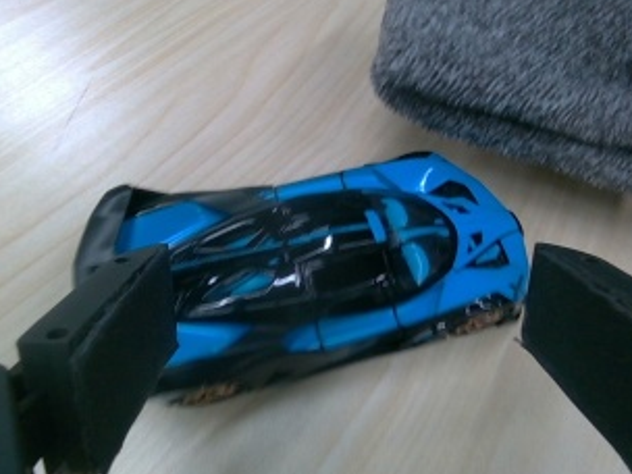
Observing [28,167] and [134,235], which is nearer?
[134,235]

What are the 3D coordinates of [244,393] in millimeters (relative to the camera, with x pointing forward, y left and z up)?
(143, 23, -50)

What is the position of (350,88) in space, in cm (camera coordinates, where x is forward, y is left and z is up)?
(22.5, -1.7, 7.4)

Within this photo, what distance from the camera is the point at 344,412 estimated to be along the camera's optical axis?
0.479 feet

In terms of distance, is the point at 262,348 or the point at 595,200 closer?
the point at 262,348

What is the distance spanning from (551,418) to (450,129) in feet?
0.35

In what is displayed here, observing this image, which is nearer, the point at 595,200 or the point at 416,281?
the point at 416,281

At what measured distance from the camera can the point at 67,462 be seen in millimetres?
66

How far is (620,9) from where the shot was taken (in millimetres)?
159

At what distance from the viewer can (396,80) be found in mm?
157

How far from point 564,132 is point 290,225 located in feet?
0.34

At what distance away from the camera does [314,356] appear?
5.31 inches

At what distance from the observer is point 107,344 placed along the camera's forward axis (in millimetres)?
71

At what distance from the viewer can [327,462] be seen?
0.453ft

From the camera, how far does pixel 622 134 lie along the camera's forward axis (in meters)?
0.16

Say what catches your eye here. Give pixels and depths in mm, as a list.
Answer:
- blue toy car (312, 265): 137 mm

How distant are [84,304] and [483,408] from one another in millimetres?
130

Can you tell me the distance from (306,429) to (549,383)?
86 mm
